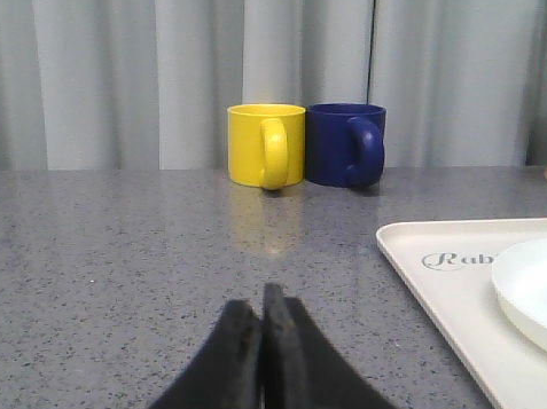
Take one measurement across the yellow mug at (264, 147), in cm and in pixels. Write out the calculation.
True span ~ 8.2 cm
Edge pixels: (228, 147), (303, 147)
Span in pixels = 303 - 228 = 75 px
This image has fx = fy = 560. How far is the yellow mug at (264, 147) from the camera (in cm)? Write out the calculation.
Distance from the camera = focal length * true span / span in pixels = 560 * 8.2 / 75 = 61.2 cm
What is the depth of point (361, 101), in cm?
67.8
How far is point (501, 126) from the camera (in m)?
0.692
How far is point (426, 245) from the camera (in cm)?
44.5
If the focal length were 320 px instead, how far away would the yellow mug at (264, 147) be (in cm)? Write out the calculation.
Distance from the camera = focal length * true span / span in pixels = 320 * 8.2 / 75 = 35.0 cm
